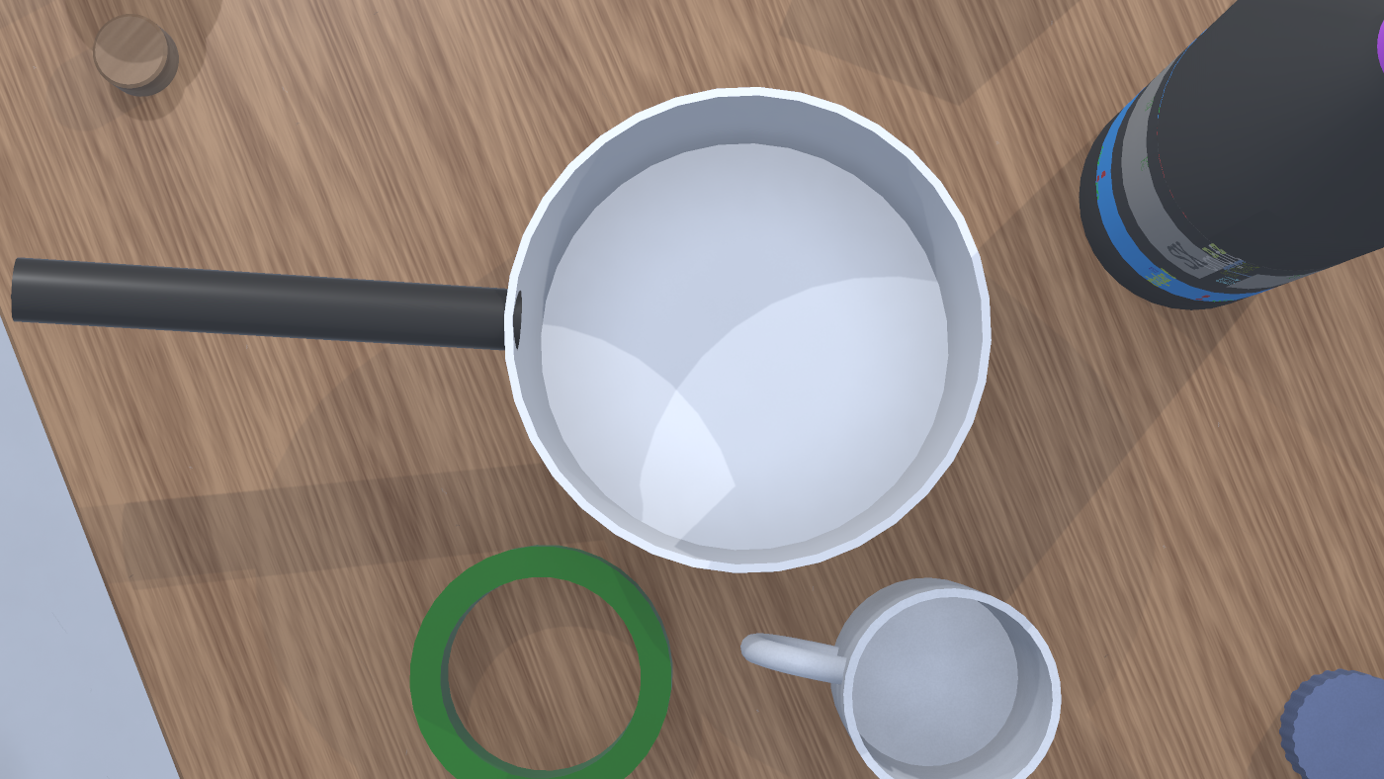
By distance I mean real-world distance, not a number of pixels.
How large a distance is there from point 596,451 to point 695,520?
0.154ft

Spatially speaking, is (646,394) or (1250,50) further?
(646,394)

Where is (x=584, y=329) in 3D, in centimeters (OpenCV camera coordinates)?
(-4.2, -2.3, 86.0)

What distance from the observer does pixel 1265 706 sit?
33.63 inches

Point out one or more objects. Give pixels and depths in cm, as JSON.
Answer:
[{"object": "mug", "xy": [933, 682], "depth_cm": 85.2}, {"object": "cylinder", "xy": [135, 54], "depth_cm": 85.1}]

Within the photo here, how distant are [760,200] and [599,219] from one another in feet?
0.208

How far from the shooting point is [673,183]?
862 millimetres

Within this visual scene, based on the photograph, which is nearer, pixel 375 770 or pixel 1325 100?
pixel 1325 100

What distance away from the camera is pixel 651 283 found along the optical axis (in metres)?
0.861

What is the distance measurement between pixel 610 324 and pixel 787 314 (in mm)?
69

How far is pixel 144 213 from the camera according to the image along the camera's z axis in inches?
34.20

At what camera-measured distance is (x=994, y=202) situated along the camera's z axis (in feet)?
2.837

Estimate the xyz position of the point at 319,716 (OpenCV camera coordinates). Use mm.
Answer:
(-145, 127, 859)

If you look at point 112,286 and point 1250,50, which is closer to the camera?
point 1250,50

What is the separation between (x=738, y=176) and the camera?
0.862 m

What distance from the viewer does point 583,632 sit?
85.9 cm

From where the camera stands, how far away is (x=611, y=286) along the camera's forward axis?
2.825ft

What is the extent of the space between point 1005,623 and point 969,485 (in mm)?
60
